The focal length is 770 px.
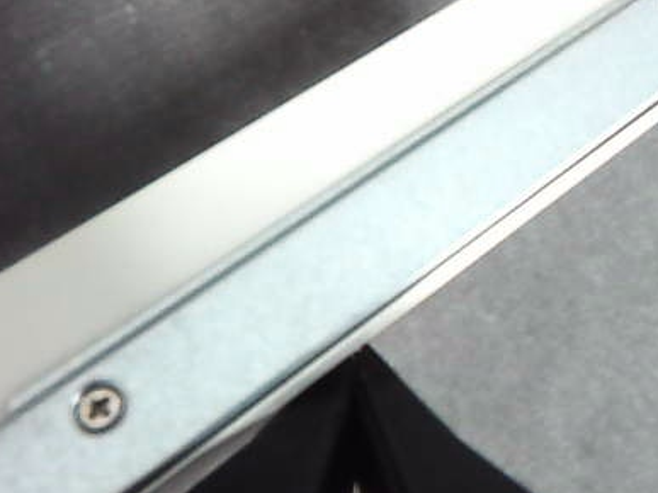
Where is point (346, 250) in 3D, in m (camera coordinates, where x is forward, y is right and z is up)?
(0.115, 0.003, -0.001)

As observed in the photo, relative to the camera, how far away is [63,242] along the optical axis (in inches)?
4.61

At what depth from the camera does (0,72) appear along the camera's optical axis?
0.224 meters

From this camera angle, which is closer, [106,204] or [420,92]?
[420,92]

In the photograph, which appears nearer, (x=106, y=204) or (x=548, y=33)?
(x=548, y=33)

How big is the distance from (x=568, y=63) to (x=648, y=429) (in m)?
0.147

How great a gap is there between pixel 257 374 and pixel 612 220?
171 millimetres

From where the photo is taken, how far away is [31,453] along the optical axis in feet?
0.338

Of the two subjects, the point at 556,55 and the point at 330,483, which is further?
the point at 556,55

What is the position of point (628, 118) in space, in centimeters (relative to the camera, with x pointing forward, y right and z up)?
(12.4, 4.9, 2.1)

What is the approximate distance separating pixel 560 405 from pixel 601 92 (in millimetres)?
128

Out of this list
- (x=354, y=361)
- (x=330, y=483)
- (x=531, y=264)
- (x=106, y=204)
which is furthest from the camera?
(x=531, y=264)

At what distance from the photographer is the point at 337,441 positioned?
10.2 centimetres

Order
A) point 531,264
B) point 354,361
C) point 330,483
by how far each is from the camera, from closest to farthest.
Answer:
point 330,483, point 354,361, point 531,264

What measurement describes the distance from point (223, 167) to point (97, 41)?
0.133 metres

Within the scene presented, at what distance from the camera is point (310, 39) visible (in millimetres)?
244

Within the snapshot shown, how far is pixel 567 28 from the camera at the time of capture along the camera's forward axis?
132 mm

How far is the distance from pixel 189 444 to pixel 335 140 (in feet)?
0.170

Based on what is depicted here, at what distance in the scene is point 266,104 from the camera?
0.233 metres

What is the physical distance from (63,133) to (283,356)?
13.9 centimetres

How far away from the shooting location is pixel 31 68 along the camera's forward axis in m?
0.227

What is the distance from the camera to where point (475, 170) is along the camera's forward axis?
0.121m

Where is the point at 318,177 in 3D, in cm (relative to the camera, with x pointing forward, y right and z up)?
(12.2, -0.2, 1.1)
